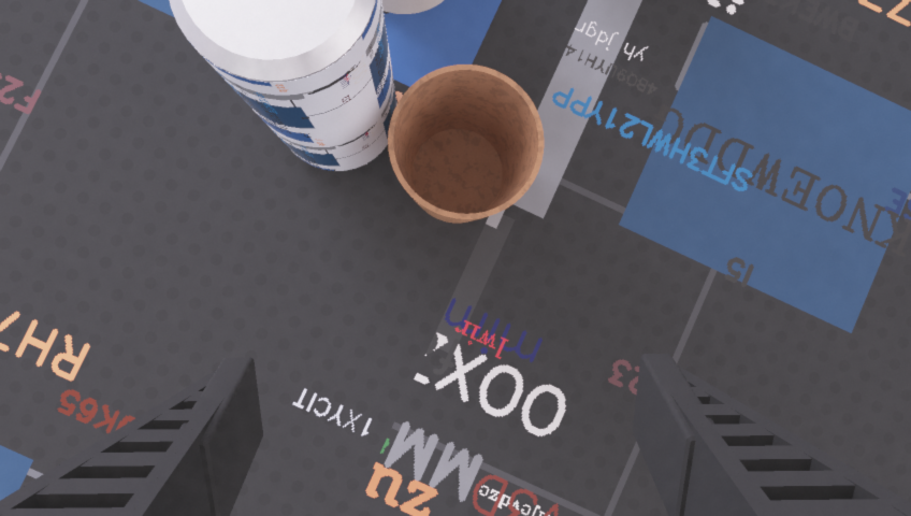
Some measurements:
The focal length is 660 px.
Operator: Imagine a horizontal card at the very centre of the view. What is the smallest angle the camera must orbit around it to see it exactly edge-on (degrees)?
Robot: 86
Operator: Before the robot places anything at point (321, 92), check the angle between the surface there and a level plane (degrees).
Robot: 90
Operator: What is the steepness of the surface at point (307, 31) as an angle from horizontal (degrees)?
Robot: 0
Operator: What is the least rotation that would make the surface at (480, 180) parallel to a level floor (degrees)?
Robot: 0
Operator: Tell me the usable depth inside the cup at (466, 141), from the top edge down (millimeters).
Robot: 64
